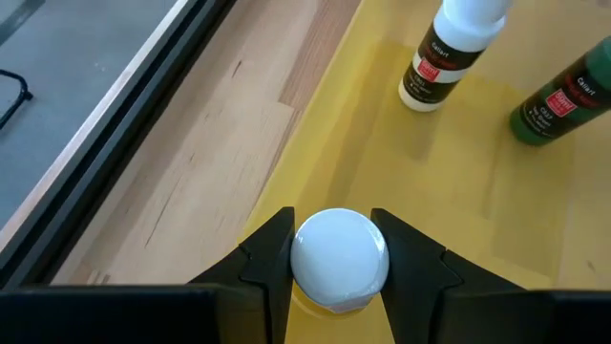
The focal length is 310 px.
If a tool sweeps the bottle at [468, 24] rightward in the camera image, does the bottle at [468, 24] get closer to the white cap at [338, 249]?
No.
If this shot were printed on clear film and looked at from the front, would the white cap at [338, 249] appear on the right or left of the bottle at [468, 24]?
Left.
